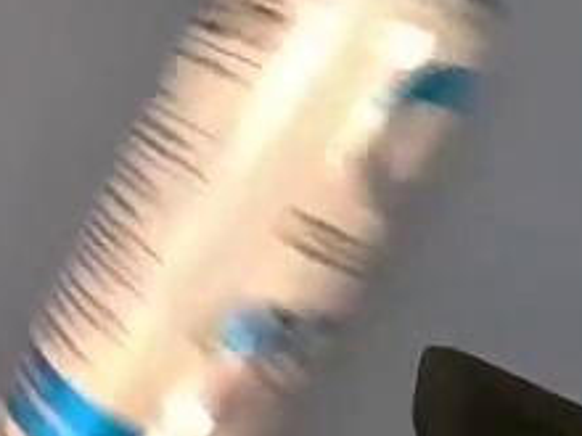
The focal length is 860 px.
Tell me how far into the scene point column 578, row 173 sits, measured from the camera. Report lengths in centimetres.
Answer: 21.7 centimetres from the camera.
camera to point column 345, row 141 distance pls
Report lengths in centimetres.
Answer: About 17.0 centimetres.
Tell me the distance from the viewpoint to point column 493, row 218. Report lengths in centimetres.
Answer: It's 21.9 centimetres away.
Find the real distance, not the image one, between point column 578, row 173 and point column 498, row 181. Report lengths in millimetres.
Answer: Approximately 17 millimetres.
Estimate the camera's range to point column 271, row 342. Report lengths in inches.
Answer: Depth: 6.9 inches.
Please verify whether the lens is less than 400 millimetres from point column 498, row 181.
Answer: Yes.
